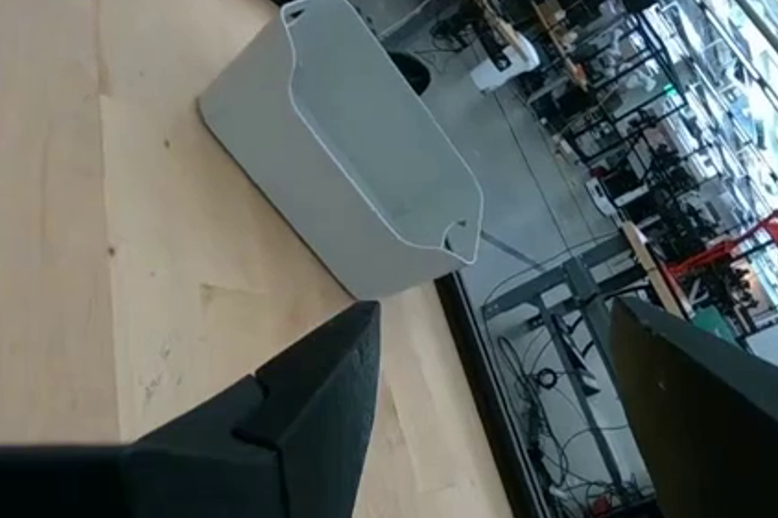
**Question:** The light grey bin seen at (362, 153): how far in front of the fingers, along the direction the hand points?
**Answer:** 0.380 metres

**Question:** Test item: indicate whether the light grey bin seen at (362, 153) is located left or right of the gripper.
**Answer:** Left

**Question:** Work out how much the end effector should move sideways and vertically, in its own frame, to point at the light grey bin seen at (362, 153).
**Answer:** 0.073 metres left, 0.066 metres down

